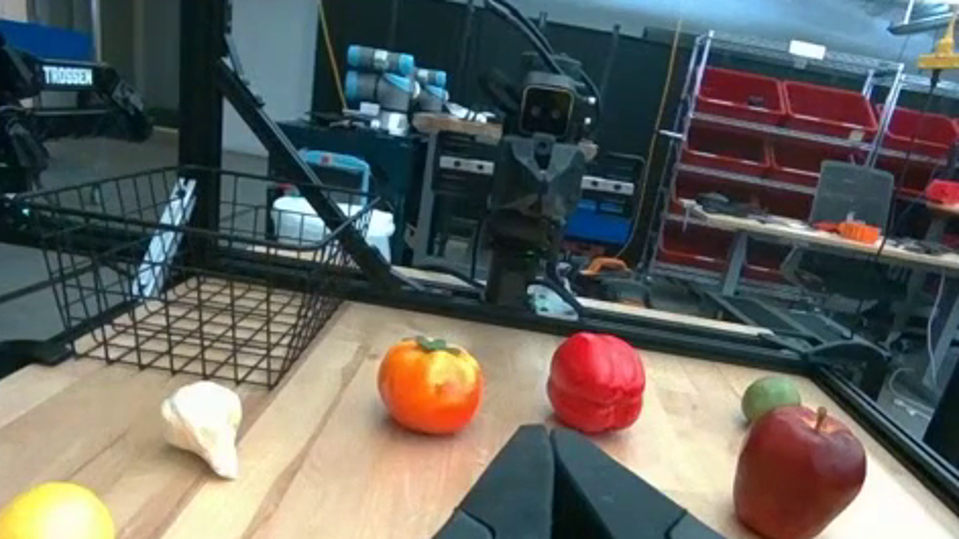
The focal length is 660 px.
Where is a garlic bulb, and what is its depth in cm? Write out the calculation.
Position in the image: (204, 407)
Opposite edges: (166, 426), (237, 431)
Size in pixels = √((237 - 166)² + (431 - 426)²) = 71 px
Actual size ≈ 4.1 cm
Depth = focal length · actual size / size in pixels = 660 · 4.1 / 71 = 38.1 cm
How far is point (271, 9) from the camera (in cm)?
386.1
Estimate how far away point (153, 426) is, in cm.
44.1
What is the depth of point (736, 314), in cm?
234.6
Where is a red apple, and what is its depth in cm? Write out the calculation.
Position in the image: (801, 470)
Opposite edges: (743, 522), (842, 423)
Size in pixels = √((842 - 743)² + (522 - 423)²) = 140 px
Actual size ≈ 9.0 cm
Depth = focal length · actual size / size in pixels = 660 · 9.0 / 140 = 42.4 cm
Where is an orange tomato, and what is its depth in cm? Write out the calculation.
Position in the image: (430, 371)
Opposite edges: (379, 386), (481, 386)
Size in pixels = 481 - 379 = 102 px
Actual size ≈ 7.4 cm
Depth = focal length · actual size / size in pixels = 660 · 7.4 / 102 = 47.9 cm
